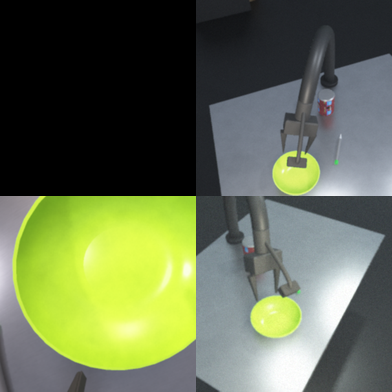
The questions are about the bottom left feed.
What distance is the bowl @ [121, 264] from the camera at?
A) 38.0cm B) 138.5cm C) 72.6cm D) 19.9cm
D)
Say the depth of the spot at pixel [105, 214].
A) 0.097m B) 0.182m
B)
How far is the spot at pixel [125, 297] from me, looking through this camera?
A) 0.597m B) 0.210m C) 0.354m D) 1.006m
B)
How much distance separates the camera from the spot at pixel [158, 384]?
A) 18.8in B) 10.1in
B)
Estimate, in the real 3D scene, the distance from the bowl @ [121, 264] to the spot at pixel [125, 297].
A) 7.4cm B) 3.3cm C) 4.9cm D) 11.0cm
B)
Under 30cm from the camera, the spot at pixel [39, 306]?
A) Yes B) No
A)
